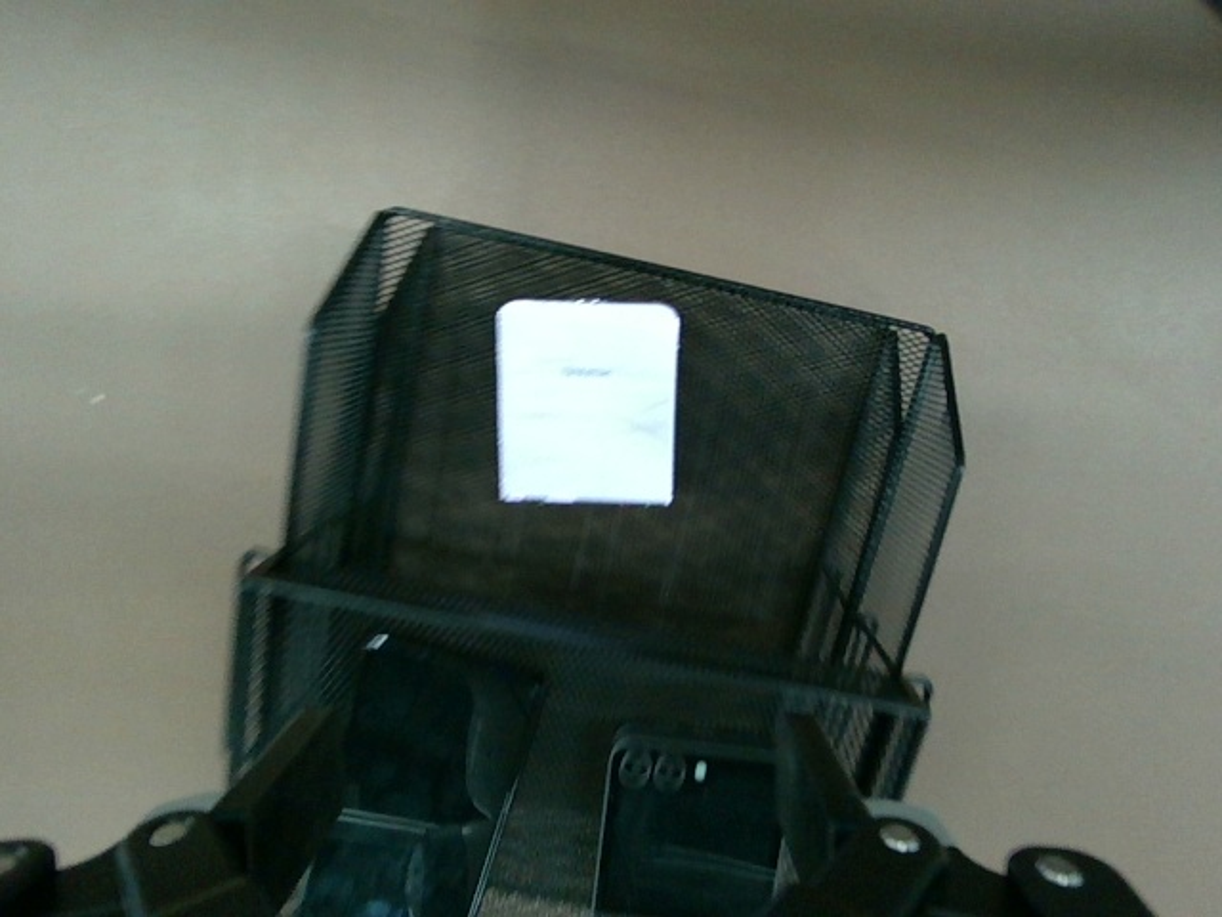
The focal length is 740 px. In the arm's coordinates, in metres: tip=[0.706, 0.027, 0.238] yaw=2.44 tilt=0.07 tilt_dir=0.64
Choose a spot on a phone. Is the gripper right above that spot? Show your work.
Phone: pixel (690, 845)
Going straight down, the gripper lands at: (598, 490)
Offset right in the image ~ 0.037 m
Offset up in the image ~ -0.109 m
Image right, in the arm's axes = (cos(yaw), sin(yaw)) = (cos(2.44), sin(2.44)) = (-0.764, 0.645)
Image up, in the arm's axes = (-sin(yaw), cos(yaw)) = (-0.645, -0.764)
Move = offset right * image right + offset up * image up = 0.037 * (-0.764, 0.645) + (-0.109) * (-0.645, -0.764) = (0.042, 0.107) m
Target = tip + move = (0.706, 0.027) + (0.042, 0.107) = (0.748, 0.134) m
Length of the move = sqrt(0.042**2 + 0.107**2) = 0.115 m
Lined up (within 0.02 m)? 0.115 >= 0.02, so no
